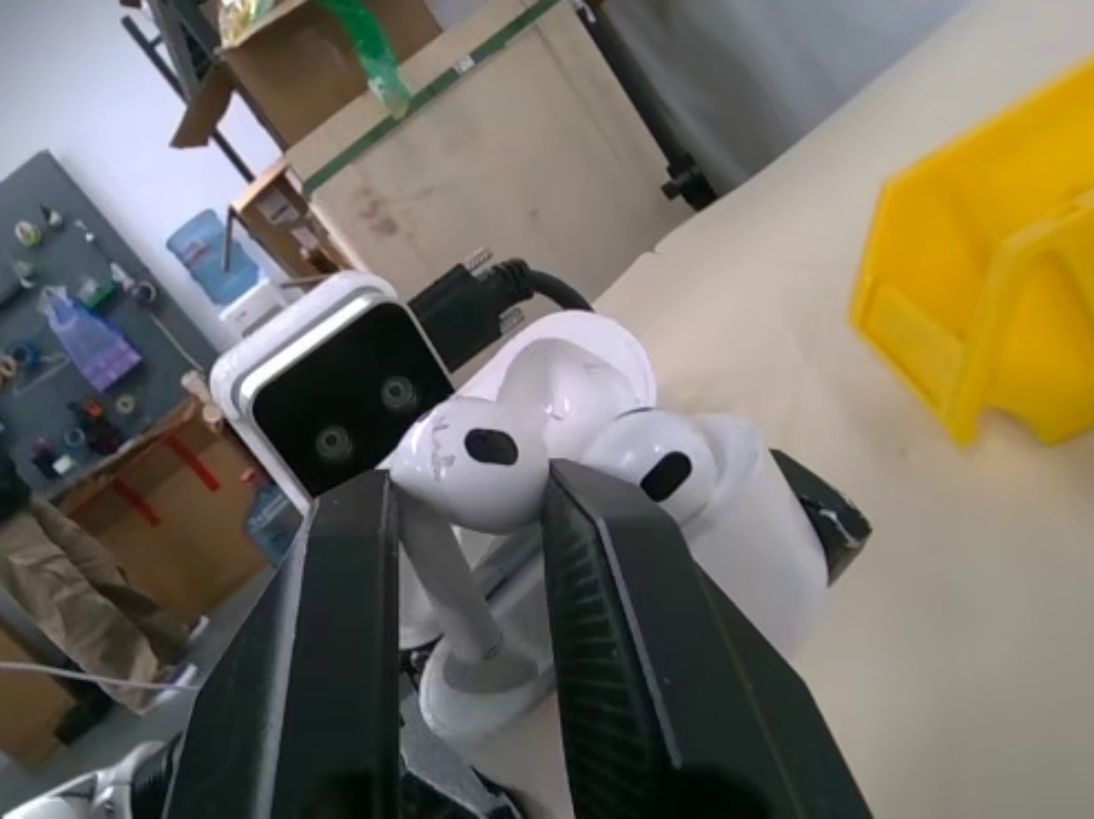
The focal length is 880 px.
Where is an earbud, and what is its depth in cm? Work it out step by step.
Pixel: (470, 461)
Endpoints: (404, 438), (543, 485)
Size in pixels = √((543 - 404)² + (485 - 438)²) = 147 px
Physical size ≈ 1.7 cm
Distance from the camera = focal length × physical size / size in pixels = 880 × 1.7 / 147 = 10.2 cm
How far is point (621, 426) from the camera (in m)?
0.140
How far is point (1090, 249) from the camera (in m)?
0.270
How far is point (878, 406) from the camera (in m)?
0.381
